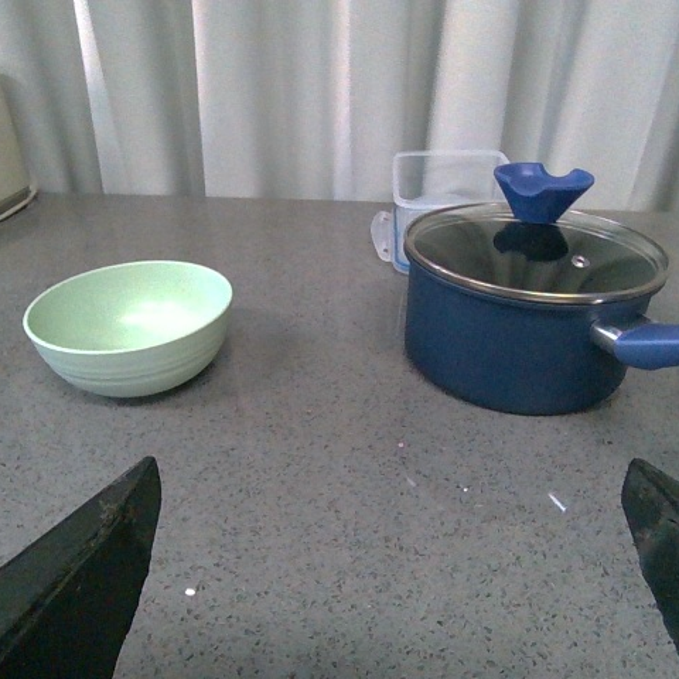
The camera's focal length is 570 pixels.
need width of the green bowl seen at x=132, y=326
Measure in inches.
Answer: About 4.9 in across.
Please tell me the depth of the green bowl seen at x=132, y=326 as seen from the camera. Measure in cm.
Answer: 44.2 cm from the camera.
